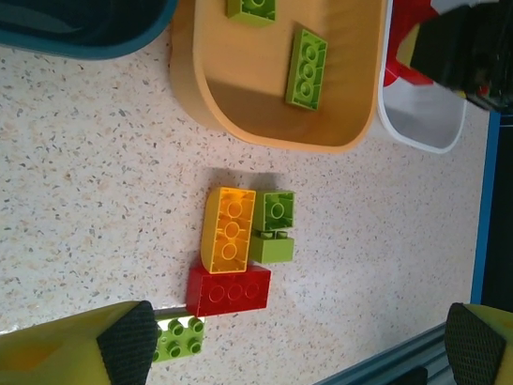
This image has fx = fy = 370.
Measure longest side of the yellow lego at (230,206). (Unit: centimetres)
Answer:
Probably 6.4 cm.
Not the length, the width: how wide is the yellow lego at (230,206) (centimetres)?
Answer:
roughly 3.6 cm
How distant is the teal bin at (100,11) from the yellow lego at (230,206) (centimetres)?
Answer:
My estimate is 15.1 cm.
